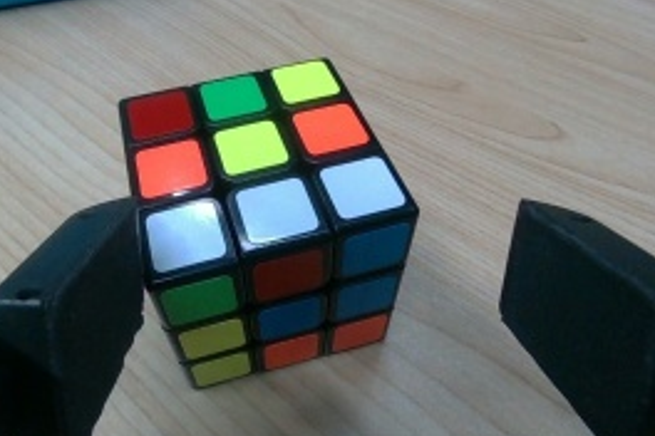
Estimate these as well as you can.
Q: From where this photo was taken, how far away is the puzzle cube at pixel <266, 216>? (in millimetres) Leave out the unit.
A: 90
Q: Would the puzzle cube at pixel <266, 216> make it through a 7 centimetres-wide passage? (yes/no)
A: yes
